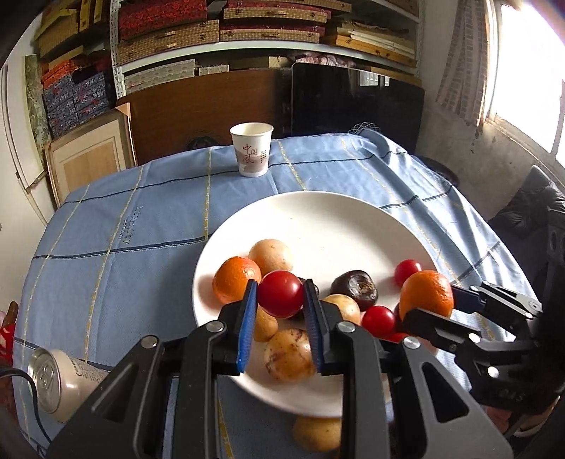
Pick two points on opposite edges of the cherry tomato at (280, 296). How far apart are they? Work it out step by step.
Real span ≈ 2.8 cm
Endpoints: (280, 269), (280, 318)
Span in pixels = 318 − 269 = 49 px
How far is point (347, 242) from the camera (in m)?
0.264
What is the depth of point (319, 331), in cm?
7.9
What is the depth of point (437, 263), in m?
0.246
